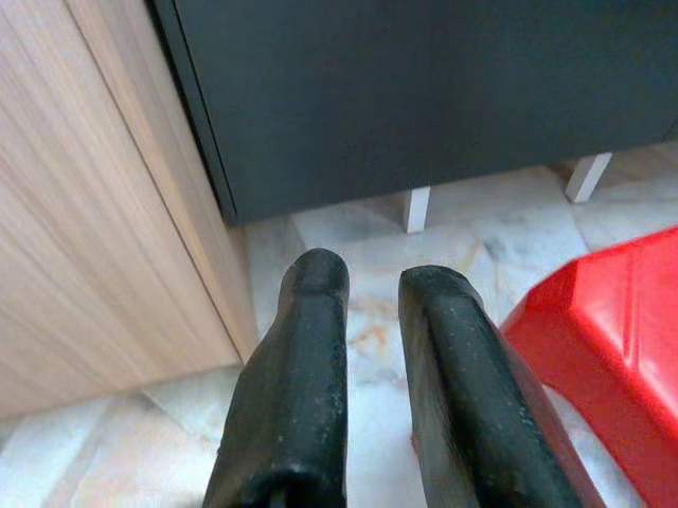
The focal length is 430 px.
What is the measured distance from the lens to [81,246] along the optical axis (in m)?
0.400

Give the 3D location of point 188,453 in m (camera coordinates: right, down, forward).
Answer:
(-0.231, 0.301, 0.648)

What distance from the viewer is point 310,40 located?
18.80 inches

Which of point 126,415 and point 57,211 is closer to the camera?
point 57,211

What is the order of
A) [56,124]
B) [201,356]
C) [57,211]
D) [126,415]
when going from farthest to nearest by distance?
[126,415], [201,356], [57,211], [56,124]

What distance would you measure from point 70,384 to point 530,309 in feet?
1.884

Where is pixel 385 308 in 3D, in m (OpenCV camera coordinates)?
(0.081, 0.101, 0.802)

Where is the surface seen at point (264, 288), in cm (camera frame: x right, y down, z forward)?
(-14.9, 6.7, 83.9)

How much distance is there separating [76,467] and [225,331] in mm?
333

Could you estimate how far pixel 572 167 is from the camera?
1.012m

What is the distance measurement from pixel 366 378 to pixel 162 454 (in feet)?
1.092

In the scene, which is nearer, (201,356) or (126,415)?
(201,356)

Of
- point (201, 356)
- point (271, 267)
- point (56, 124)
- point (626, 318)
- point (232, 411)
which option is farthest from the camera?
point (271, 267)

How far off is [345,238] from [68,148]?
630 millimetres

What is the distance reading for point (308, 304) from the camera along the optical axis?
7.6 centimetres

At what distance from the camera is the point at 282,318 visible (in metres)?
0.077

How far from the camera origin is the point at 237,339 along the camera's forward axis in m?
0.591

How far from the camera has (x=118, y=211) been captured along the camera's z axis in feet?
1.250

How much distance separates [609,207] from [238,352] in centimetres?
85.4

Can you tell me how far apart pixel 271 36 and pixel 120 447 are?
62.3cm

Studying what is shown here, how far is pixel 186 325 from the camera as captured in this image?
53.5 centimetres

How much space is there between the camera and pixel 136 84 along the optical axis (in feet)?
1.069

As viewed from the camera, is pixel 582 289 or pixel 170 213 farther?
pixel 170 213
